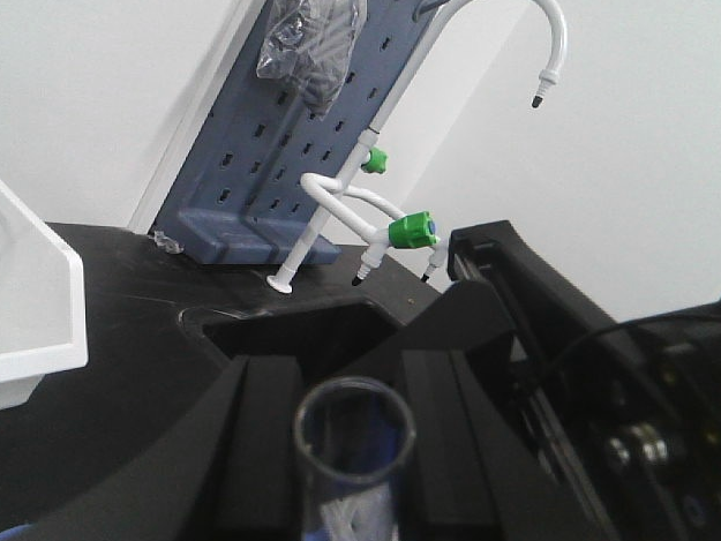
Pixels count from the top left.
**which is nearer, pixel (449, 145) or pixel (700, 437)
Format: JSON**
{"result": "pixel (700, 437)"}

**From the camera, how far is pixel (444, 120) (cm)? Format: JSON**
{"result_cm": 134}

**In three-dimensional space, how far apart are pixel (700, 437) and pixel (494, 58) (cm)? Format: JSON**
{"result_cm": 132}

